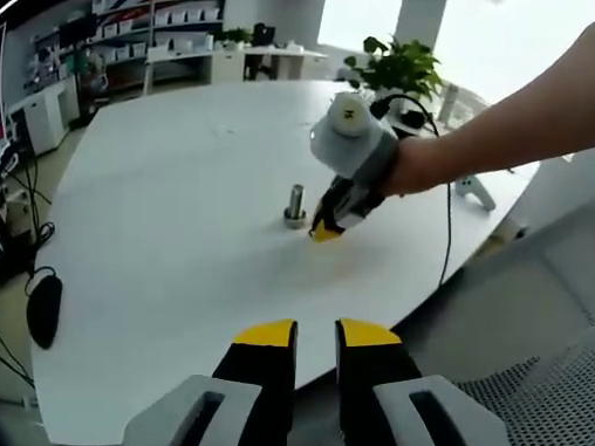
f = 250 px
[request] depth from camera for point (210,322)
(in millimeters)
[reply] 260 mm.
[request] Depth of point (141,313) from the viewer? (in millimeters)
[reply] 248 mm.
[request] Which is closer: point (356,253), point (191,96)?
[reply] Point (356,253).
[request] In this picture, how far from the camera is point (334,46)? (in millimeters)
[reply] 3368 mm.
[request] Find which of point (197,227) and point (108,130) lies farther from the camera.
[reply] Point (108,130).
[request] Could you tell me how far apart point (334,46) and point (191,96) really are? (in millimeters)
[reply] 3672 mm.
[request] Straight-line distance, point (197,227) to point (141,313)? (in millimeters)
[reply] 159 mm.
[request] What is the distance between point (356,253) and point (210,322), measured point to point? (in millimeters)
[reply] 226 mm.
